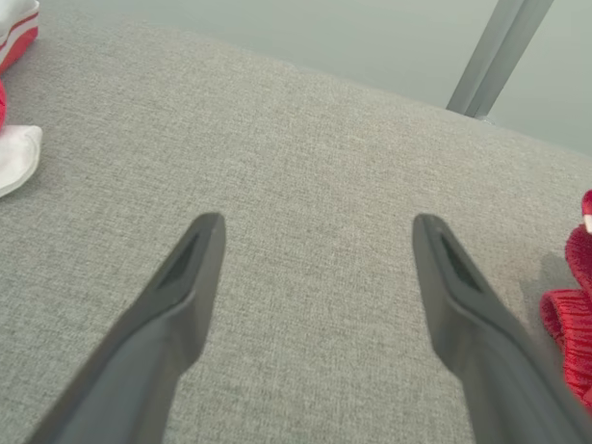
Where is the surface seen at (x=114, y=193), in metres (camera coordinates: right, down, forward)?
(-0.079, -0.013, 0.206)

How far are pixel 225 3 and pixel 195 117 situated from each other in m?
0.416

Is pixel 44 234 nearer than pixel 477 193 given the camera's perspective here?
Yes

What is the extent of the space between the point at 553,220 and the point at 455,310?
231 mm

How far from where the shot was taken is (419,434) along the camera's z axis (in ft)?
0.531

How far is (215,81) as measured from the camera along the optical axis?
0.989 feet

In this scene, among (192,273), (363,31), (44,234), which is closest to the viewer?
(192,273)

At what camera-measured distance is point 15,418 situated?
0.137 m

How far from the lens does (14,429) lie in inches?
5.30

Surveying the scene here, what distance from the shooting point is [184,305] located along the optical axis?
0.084m

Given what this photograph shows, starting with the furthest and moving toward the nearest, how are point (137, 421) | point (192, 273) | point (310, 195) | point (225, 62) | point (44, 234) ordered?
point (225, 62)
point (310, 195)
point (44, 234)
point (192, 273)
point (137, 421)

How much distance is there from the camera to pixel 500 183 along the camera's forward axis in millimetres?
295

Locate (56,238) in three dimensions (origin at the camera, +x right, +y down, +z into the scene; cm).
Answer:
(-9.2, 0.6, 18.3)

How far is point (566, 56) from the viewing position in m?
0.596

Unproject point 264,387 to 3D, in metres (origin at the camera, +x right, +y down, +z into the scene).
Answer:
(-0.010, 0.055, 0.161)

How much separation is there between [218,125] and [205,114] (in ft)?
0.042

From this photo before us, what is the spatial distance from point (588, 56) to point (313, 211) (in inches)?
22.05

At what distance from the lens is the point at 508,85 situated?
2.095ft

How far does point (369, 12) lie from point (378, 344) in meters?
0.532

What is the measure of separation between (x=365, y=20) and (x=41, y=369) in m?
0.586

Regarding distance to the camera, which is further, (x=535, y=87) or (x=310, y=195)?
(x=535, y=87)

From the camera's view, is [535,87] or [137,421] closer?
[137,421]

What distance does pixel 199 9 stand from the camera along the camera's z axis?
0.617m
